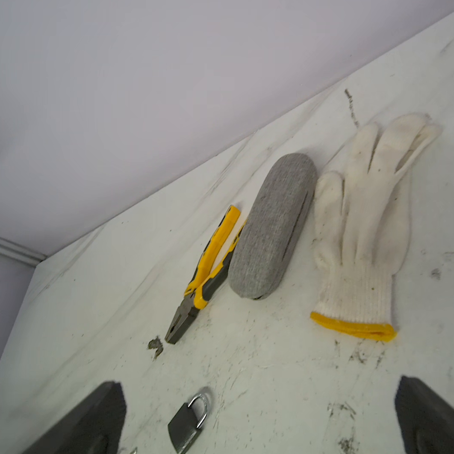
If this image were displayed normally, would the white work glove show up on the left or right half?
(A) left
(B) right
B
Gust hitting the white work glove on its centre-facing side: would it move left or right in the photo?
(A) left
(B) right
B
